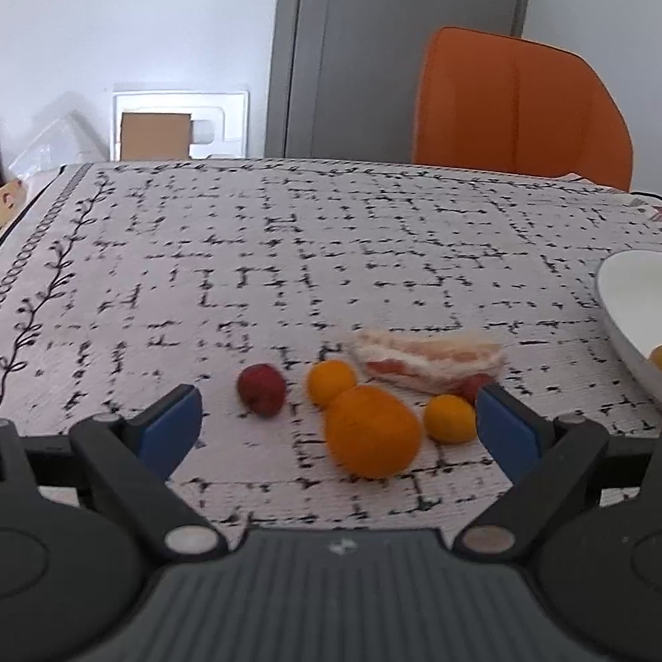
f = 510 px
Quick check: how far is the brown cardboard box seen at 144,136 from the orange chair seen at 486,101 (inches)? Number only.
46.7
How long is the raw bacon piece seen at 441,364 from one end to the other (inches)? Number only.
3.1
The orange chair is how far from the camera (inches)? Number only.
30.5
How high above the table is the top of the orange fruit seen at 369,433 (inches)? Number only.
1.2
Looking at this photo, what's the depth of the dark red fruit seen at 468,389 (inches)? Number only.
9.5
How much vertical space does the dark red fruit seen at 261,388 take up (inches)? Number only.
0.7
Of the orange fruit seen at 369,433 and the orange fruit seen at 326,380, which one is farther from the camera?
orange fruit seen at 326,380
